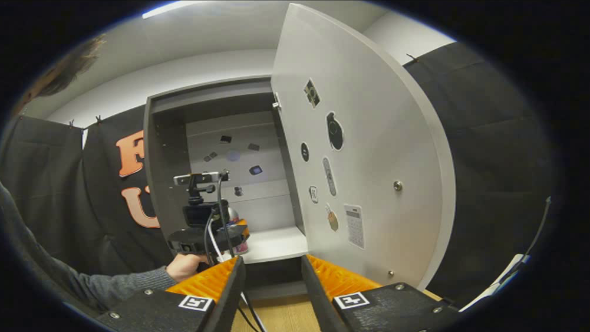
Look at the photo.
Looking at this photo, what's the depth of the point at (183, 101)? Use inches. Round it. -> 17 in
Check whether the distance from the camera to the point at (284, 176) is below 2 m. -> yes
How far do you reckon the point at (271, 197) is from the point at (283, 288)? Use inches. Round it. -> 17 in
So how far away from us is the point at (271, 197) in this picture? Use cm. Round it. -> 77 cm
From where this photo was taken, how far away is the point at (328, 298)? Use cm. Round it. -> 7 cm
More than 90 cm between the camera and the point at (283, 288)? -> no
